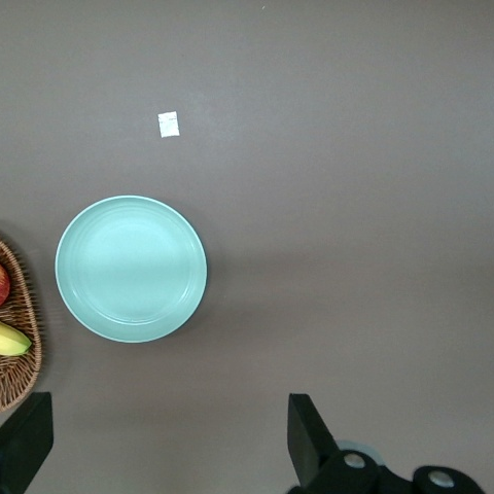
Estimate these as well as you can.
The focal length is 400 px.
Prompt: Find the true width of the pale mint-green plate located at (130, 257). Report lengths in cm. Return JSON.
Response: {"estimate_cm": 19.8}

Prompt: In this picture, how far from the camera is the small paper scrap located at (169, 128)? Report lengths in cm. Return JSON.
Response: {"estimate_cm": 51.8}

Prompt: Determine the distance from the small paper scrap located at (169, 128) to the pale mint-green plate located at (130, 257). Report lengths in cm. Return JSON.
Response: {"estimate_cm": 17.9}

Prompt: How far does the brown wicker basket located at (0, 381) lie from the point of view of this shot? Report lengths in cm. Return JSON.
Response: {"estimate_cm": 55.7}

